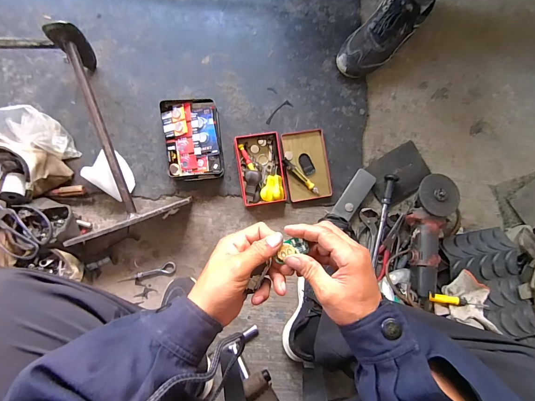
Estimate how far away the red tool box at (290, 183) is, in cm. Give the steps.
Opposite edges: (237, 173), (328, 160)
True size across the view: about 21.3 cm
Apparent size = sqrt((328 - 237)^2 + (173 - 160)^2) = 92 px
Focal length: about 300 px
Distance = focal length * true size / apparent size = 300 * 21.3 / 92 = 69.5 cm
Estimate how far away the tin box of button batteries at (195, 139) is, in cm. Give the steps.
Opposite edges: (191, 99), (191, 180)
True size across the view: about 17.9 cm
Apparent size = 180 - 99 = 81 px
Distance = focal length * true size / apparent size = 300 * 17.9 / 81 = 66.3 cm
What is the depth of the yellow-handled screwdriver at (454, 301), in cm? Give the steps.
Opposite edges: (429, 297), (487, 307)
True size across the view: about 13.6 cm
Apparent size = sqrt((487 - 429)^2 + (307 - 297)^2) = 59 px
Distance = focal length * true size / apparent size = 300 * 13.6 / 59 = 69.2 cm
